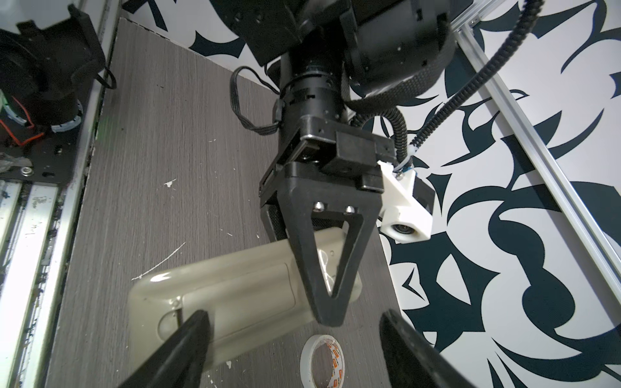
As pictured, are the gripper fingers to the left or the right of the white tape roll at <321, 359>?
left
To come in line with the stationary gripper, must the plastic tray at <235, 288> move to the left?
no
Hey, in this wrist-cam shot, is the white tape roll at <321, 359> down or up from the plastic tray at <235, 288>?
down
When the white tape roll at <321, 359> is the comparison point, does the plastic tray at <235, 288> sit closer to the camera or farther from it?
closer
